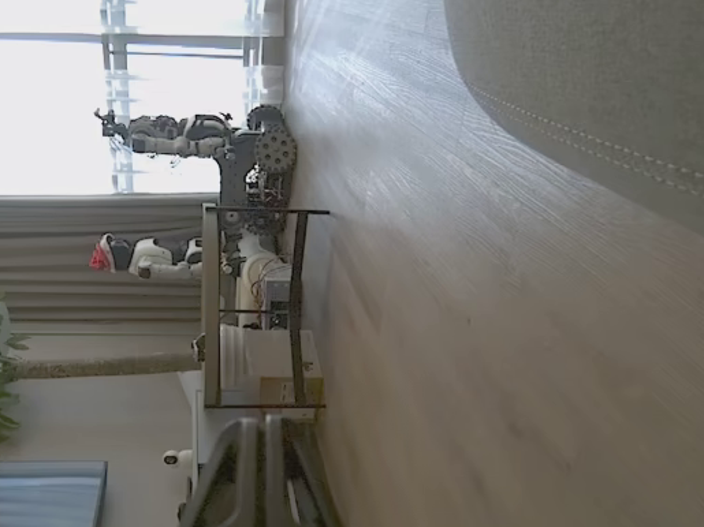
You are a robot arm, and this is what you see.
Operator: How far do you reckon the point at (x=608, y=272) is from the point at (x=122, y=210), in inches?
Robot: Straight line: 124.4 in.
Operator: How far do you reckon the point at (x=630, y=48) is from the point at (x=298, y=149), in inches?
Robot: Straight line: 114.1 in.
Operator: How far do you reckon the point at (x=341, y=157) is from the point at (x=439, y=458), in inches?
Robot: Straight line: 45.5 in.
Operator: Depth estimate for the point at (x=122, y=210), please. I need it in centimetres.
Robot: 358.1 cm.
